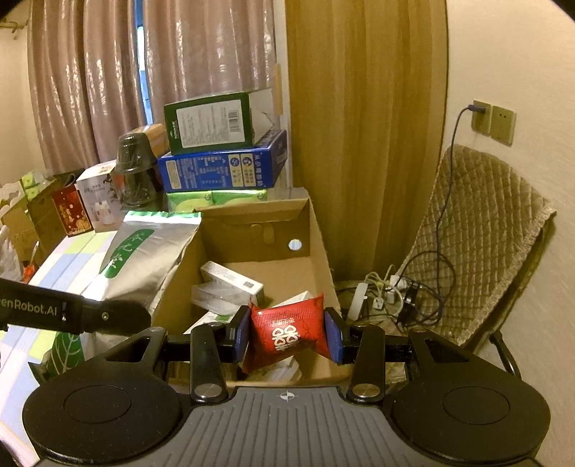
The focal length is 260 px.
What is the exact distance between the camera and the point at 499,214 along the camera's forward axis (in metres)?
0.462

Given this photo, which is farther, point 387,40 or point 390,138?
point 390,138

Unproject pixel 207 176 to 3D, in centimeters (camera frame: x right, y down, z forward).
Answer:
(-17.7, -16.5, 57.9)

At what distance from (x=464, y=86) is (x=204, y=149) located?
73.8 cm

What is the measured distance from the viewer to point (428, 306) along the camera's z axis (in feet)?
2.420

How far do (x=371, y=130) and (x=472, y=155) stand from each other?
0.302 m

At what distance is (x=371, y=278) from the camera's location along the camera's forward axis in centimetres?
85.6

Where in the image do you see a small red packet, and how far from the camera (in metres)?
[288, 334], 0.122 metres

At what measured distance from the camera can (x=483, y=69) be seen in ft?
1.453

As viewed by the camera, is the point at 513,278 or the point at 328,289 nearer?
the point at 328,289

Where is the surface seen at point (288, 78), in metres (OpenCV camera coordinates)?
(0.007, -0.458, 0.623)

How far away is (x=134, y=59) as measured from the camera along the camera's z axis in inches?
42.90

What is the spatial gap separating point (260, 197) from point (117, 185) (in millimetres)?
397

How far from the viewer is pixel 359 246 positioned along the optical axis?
3.141ft

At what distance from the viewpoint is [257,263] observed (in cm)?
52.5

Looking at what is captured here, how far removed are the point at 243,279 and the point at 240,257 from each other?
97 millimetres

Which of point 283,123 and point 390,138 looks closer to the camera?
point 390,138

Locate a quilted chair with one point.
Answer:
(485, 233)

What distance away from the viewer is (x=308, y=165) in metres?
0.769
